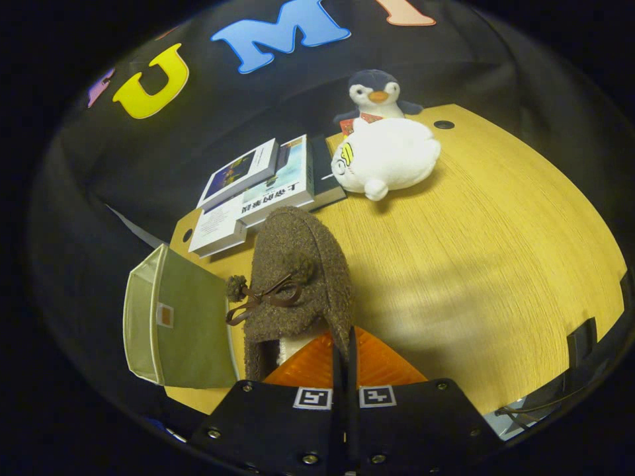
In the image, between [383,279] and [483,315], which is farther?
[383,279]

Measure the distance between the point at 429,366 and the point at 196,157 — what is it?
918mm

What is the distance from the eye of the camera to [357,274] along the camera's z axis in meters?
0.313

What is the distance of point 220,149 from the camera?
2.170 feet

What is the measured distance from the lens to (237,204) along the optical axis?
453 mm

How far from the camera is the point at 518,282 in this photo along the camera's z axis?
188 millimetres

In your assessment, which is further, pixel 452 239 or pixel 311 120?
pixel 311 120

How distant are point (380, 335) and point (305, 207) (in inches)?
11.42

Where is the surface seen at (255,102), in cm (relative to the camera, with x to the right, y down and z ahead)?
(-21.4, -49.2, 54.0)

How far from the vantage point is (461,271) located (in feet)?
0.786

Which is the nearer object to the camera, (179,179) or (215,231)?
(215,231)

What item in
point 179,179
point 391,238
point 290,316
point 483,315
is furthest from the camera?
point 179,179

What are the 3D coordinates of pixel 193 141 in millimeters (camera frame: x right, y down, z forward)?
(-456, -392, 611)

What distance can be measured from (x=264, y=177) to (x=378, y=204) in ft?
0.839

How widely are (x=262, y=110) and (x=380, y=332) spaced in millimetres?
740

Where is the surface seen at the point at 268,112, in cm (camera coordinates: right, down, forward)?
(-17.1, -46.1, 57.9)

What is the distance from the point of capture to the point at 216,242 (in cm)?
42.4

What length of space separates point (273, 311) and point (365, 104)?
1.392 feet

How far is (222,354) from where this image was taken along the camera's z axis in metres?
0.306

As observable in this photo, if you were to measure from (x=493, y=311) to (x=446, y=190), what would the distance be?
0.237m

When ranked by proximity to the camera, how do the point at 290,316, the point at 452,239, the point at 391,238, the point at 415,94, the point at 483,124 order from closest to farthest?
the point at 290,316
the point at 452,239
the point at 391,238
the point at 483,124
the point at 415,94

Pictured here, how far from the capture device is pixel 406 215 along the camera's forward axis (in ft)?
1.071

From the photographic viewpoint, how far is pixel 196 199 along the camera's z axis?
812mm
